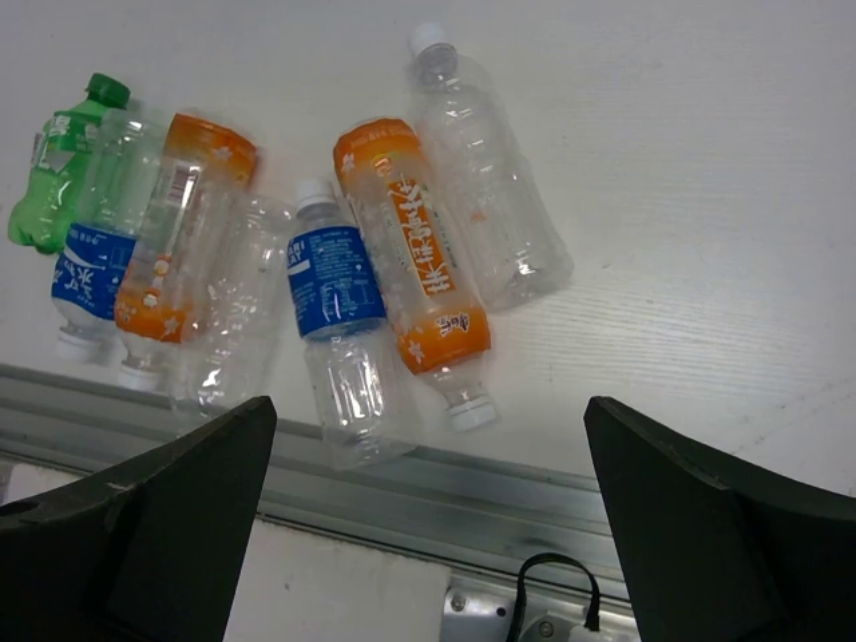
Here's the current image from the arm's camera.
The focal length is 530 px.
Q1. In the camera's frame, with x right, y down, z forward, what is the (x, y, z) position of the blue label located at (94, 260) in meters?
A1. -0.259, -0.049, 0.396

